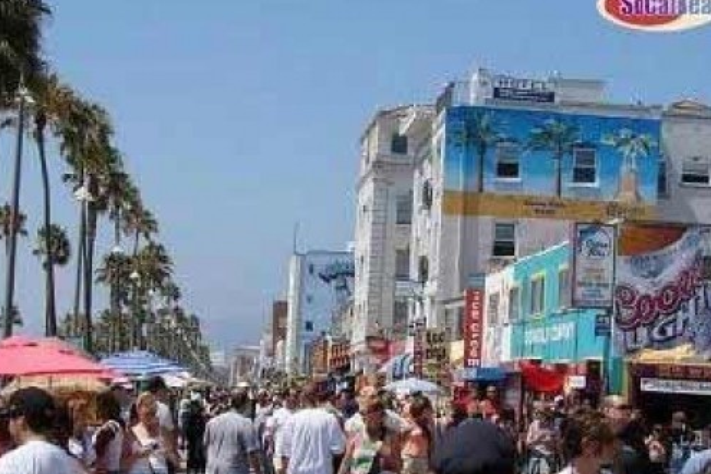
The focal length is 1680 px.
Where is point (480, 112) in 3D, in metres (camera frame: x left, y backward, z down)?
(-4.75, -63.83, -4.73)

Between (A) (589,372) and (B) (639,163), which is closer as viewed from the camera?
(A) (589,372)

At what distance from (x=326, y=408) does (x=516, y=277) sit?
36.5m

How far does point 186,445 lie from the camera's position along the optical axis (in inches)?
1295

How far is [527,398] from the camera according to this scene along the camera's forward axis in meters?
45.0

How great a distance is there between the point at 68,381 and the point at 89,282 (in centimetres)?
5201

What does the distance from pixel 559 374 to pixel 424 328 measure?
24835 millimetres

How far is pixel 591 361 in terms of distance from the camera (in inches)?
1573

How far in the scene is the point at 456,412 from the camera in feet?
83.4

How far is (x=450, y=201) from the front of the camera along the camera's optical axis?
64830 mm

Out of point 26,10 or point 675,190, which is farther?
point 675,190

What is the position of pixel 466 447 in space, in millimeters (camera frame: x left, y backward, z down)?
(-295, -4468, 561)

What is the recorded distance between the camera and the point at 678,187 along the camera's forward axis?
65214 millimetres

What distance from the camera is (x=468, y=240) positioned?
65.7 m

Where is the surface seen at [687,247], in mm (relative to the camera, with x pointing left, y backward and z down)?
(-7695, -38878, 250)

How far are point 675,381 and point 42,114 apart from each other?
23.1 metres

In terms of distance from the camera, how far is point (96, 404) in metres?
14.4

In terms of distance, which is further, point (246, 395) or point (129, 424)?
point (246, 395)

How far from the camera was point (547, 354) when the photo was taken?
47.3 meters

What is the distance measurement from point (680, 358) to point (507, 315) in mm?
17424

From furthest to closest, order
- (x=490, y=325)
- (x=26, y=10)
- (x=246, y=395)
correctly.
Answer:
(x=490, y=325) > (x=26, y=10) > (x=246, y=395)

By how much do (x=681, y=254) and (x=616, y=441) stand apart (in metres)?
30.3

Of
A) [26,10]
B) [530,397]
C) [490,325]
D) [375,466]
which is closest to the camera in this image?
[375,466]
